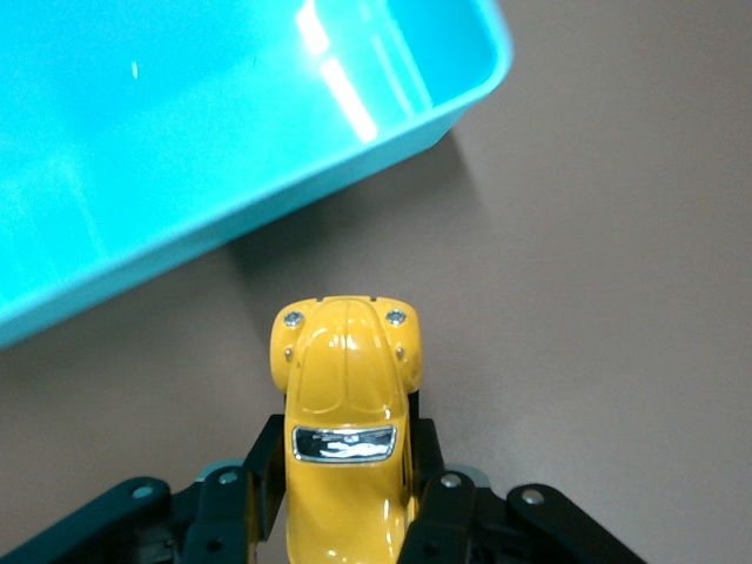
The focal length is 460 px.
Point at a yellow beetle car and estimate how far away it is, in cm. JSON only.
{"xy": [346, 355], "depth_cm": 13.2}
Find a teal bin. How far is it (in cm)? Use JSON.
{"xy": [168, 126], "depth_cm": 26.1}
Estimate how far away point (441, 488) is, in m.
0.114
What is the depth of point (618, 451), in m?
0.272
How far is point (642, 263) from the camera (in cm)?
26.4
